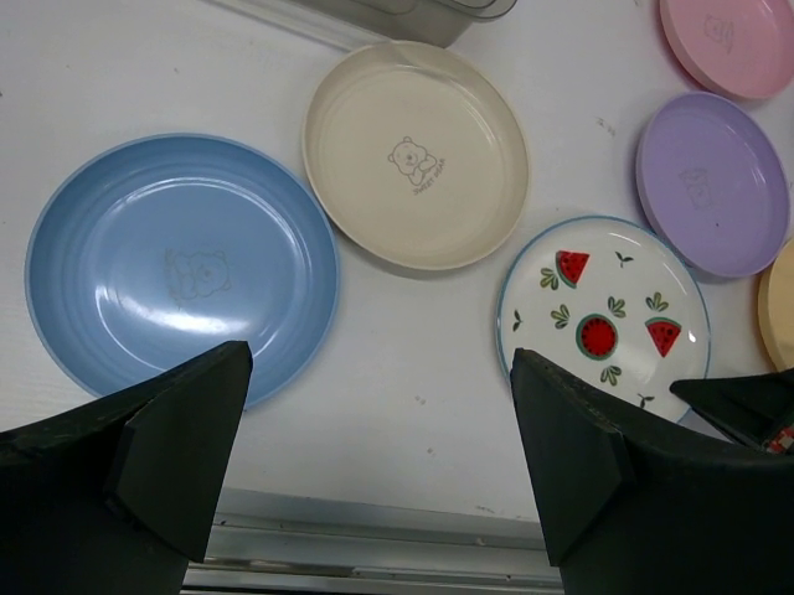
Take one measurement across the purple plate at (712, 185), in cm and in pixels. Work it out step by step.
Real size ≈ 19.5 cm
Edge pixels: (652, 122), (780, 250)
Size in the image = √((780 − 652)² + (250 − 122)²) = 181 px
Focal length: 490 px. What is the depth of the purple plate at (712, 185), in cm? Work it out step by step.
Depth = focal length × real size / size in the image = 490 × 19.5 / 181 = 52.8 cm
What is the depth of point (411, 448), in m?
0.380
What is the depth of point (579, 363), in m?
0.436
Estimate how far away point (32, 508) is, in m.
0.063
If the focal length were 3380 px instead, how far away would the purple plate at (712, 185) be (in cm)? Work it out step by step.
Depth = focal length × real size / size in the image = 3380 × 19.5 / 181 = 364.1 cm
